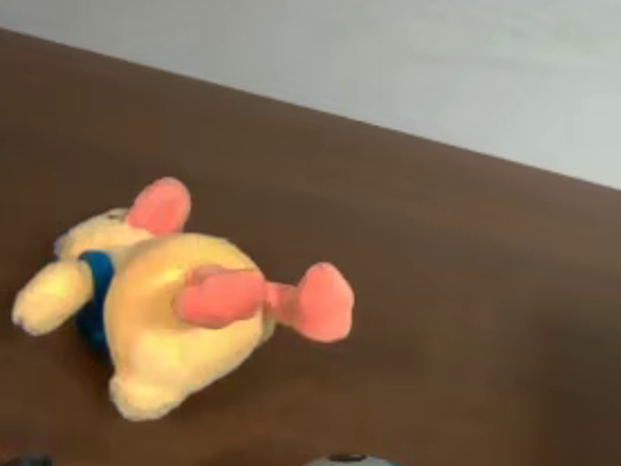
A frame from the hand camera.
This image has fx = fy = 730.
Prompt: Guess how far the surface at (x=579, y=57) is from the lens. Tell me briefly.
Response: Around 55.4 cm.

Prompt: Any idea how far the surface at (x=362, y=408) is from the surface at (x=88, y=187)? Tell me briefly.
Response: That's roughly 22.1 cm.

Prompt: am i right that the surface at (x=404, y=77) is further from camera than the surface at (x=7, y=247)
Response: yes

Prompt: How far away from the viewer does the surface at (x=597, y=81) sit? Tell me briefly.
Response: That's 56.0 cm.

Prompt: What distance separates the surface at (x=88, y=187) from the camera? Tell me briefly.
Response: It's about 45.4 cm away.

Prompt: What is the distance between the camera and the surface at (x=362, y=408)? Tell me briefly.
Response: The camera is 33.6 cm from the surface at (x=362, y=408).

